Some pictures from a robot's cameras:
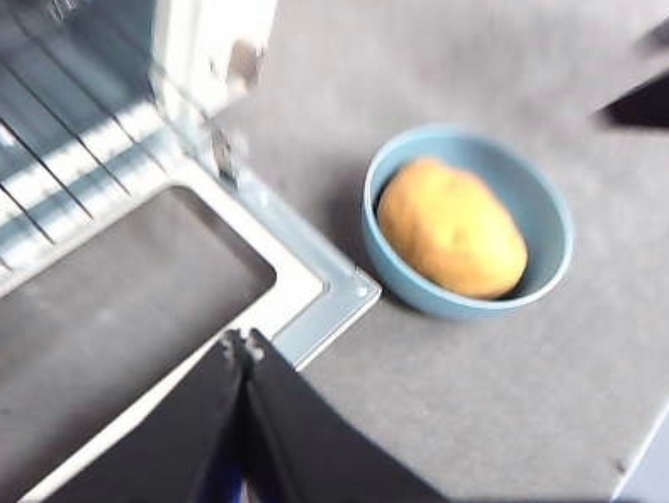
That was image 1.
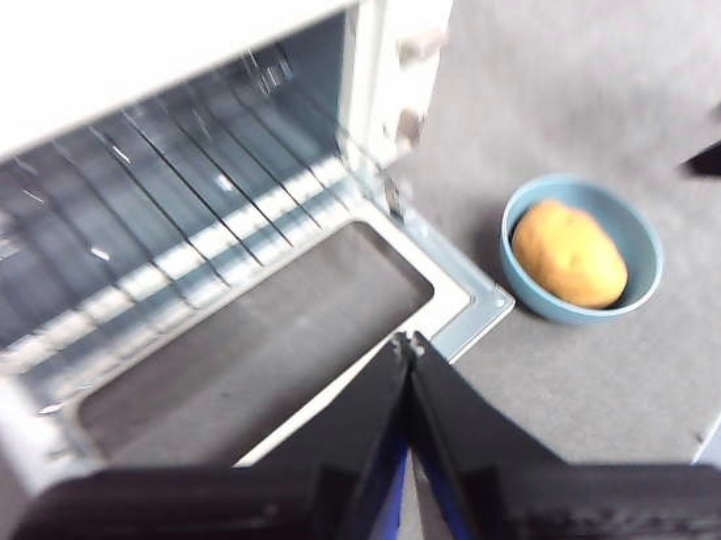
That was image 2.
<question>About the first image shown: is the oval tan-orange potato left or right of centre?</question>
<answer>Right</answer>
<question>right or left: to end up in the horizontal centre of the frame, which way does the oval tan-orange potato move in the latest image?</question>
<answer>Left</answer>
